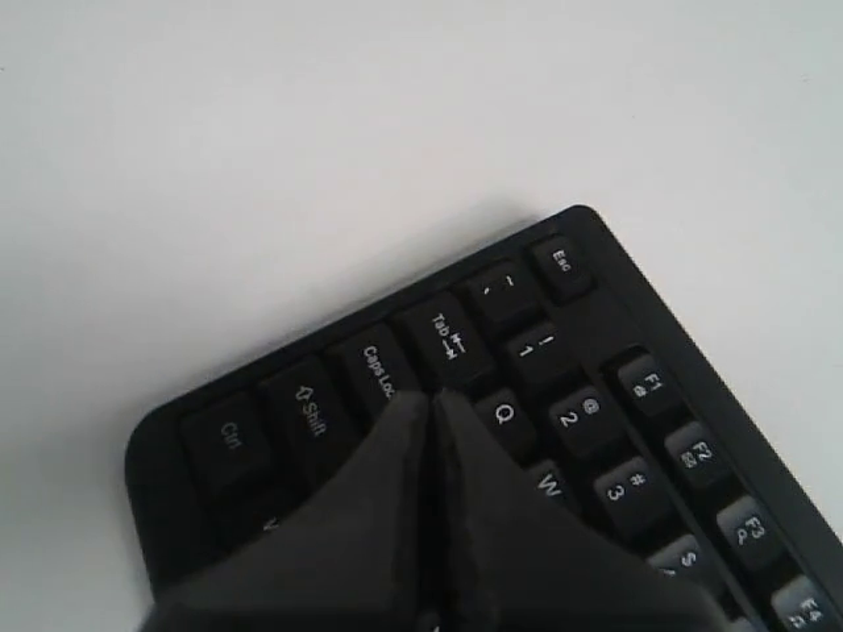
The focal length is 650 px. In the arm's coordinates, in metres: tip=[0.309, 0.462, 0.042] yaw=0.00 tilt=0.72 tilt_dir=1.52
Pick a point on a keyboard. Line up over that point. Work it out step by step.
Keyboard: at (545, 325)
Going straight down, the gripper lands at: (412, 489)
Error right in the image ≈ 0.033 m
Error up in the image ≈ 0.040 m
Image right, in the arm's axes = (cos(yaw), sin(yaw)) = (cos(0.00), sin(0.00)) = (1.000, 0.000)
Image up, in the arm's axes = (-sin(yaw), cos(yaw)) = (0.000, 1.000)
Move = error right × image right + error up × image up = 0.033 × (1.000, 0.000) + 0.040 × (0.000, 1.000) = (0.033, 0.040) m
Target = tip + move = (0.309, 0.462) + (0.033, 0.040) = (0.342, 0.502) m
Length of the move = √(0.033² + 0.040²) = 0.052 m
Already lined up (within 0.02 m)? 0.052 ≥ 0.02, so no
